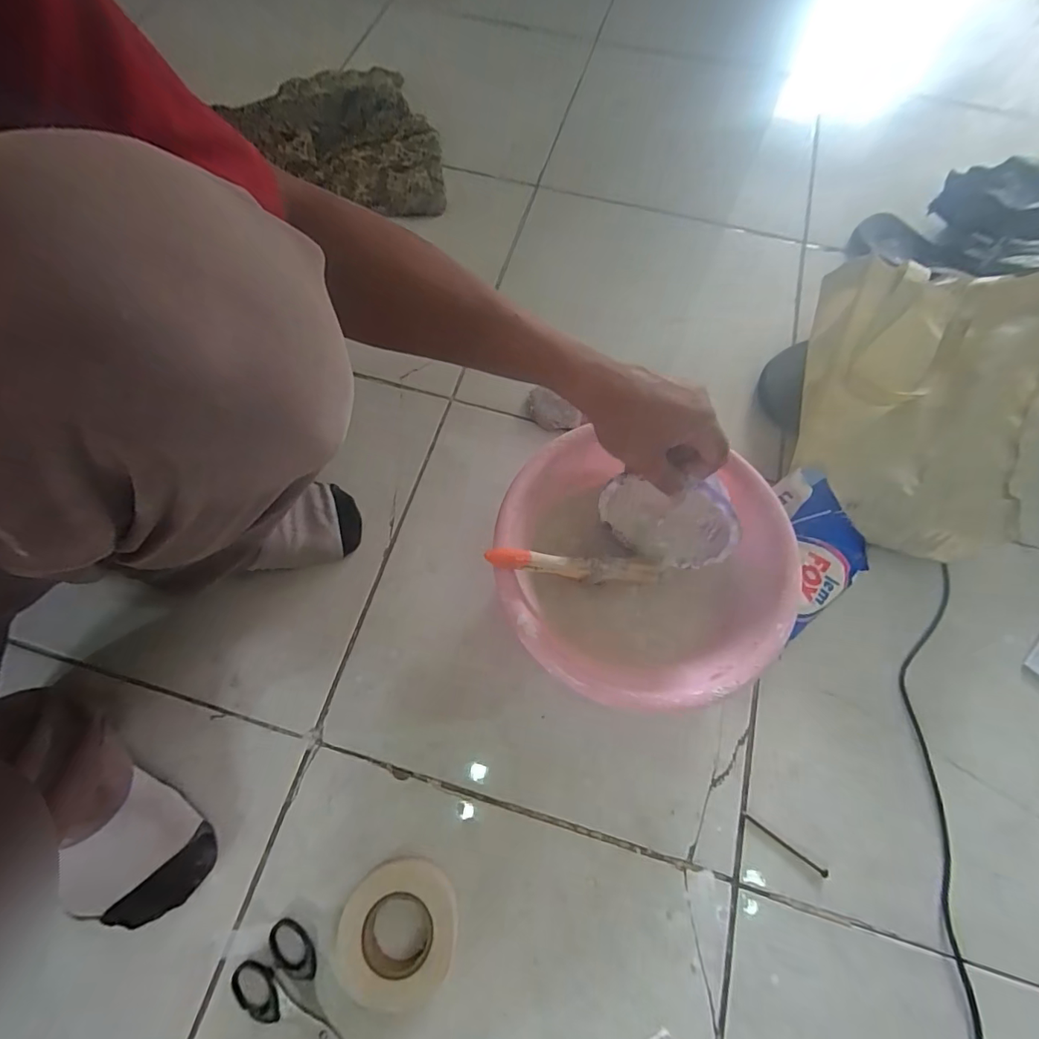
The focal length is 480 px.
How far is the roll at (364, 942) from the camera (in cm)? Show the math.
Endpoints: (394, 858), (394, 1014)
Real size ≈ 12.8 cm
Size in pixels = 1014 - 858 = 156 px
Depth = focal length × real size / size in pixels = 480 × 12.8 / 156 = 39.4 cm
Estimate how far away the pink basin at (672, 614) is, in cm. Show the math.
Endpoints: (493, 571), (801, 571)
Real size ≈ 30.7 cm
Size in pixels = 801 - 493 = 308 px
Depth = focal length × real size / size in pixels = 480 × 30.7 / 308 = 47.8 cm
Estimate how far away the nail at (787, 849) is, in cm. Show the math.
Endpoints: (743, 813), (829, 877)
Real size ≈ 9.5 cm
Size in pixels = √((829 - 743)² + (877 - 813)²) = 107 px
Depth = focal length × real size / size in pixels = 480 × 9.5 / 107 = 42.6 cm
